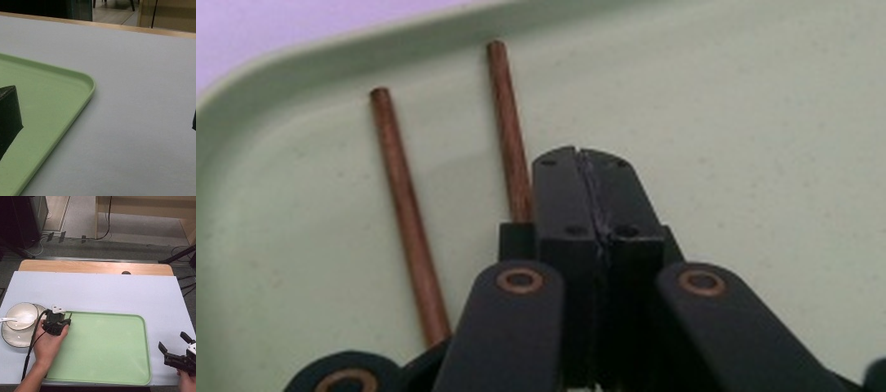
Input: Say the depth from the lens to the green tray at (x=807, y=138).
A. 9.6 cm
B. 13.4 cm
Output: B. 13.4 cm
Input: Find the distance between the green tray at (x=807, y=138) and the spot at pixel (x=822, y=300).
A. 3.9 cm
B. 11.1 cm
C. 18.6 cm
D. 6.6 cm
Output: A. 3.9 cm
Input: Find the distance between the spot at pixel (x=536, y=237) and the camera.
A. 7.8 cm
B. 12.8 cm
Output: A. 7.8 cm
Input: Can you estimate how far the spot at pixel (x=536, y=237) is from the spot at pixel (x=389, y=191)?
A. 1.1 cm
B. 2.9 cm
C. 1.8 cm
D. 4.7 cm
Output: D. 4.7 cm
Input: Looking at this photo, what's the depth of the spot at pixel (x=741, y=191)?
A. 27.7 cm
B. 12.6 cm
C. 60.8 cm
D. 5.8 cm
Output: B. 12.6 cm
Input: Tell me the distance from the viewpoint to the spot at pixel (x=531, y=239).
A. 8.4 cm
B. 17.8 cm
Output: A. 8.4 cm
